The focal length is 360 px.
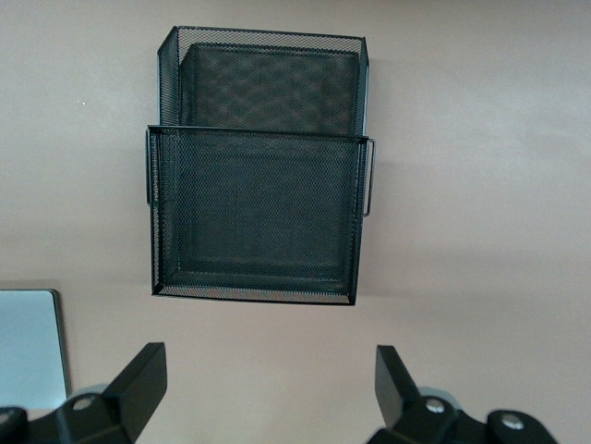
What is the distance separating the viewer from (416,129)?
1.780 feet

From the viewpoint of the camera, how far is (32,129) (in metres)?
0.543

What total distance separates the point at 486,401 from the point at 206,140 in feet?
2.108

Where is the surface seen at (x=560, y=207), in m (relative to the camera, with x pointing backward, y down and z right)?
(-0.561, -0.025, 0.416)

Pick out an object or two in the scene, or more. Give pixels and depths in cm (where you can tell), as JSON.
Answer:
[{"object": "closed grey laptop", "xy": [29, 347], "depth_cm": 59.3}, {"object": "black wire-mesh two-tier basket", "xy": [259, 166]}]

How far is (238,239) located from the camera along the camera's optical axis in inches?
22.05

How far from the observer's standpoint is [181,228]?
1.754ft

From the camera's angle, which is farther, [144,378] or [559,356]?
[559,356]

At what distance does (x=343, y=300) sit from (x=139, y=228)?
34.5 centimetres

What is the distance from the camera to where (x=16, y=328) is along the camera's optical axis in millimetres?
587

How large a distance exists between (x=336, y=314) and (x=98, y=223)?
0.411 metres

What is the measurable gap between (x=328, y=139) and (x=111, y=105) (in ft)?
1.156

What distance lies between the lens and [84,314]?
592mm

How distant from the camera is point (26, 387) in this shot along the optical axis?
0.606 meters

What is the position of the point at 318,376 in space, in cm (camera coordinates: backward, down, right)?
(-60.9, 26.2, 3.5)

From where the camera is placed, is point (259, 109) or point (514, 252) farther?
point (514, 252)

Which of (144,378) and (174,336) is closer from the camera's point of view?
(144,378)

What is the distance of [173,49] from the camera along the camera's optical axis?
1.447ft
